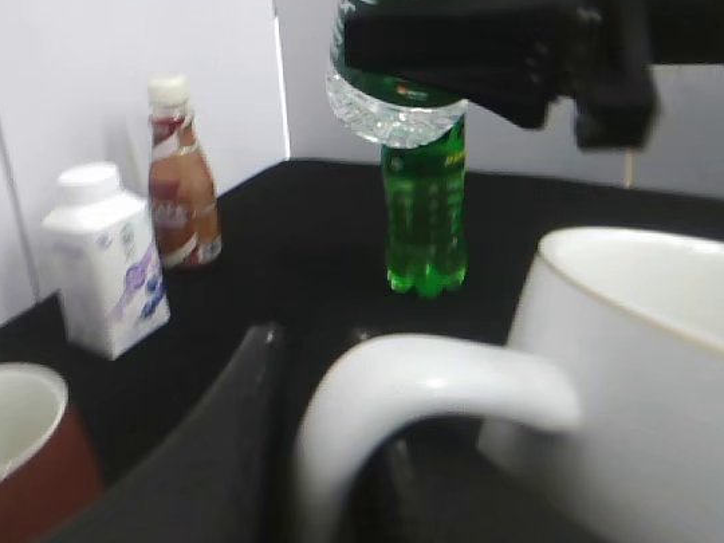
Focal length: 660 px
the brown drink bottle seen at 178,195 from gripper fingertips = 439 millimeters
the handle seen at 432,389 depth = 77 millimeters
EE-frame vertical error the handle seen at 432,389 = Up 27 millimeters
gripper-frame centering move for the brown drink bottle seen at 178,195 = Left 104 millimeters; down 117 millimeters
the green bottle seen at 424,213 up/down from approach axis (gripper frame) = Down 106 millimeters
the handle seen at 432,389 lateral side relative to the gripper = Right
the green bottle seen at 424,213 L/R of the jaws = Right
